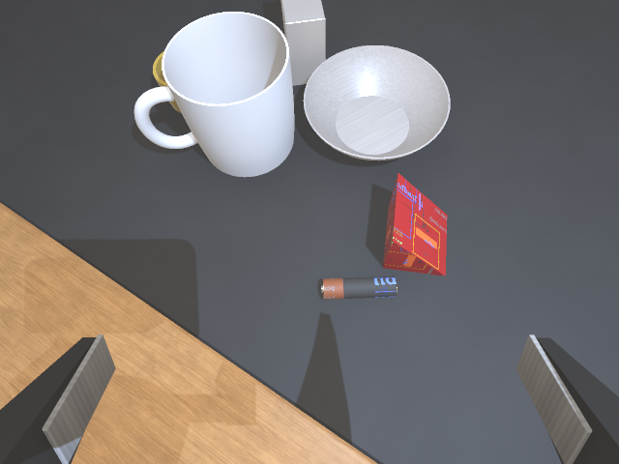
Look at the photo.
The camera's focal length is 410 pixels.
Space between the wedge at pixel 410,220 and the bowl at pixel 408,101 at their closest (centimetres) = 2.3
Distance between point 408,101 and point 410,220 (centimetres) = 13.0
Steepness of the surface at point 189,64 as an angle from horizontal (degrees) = 89
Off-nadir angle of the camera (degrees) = 24
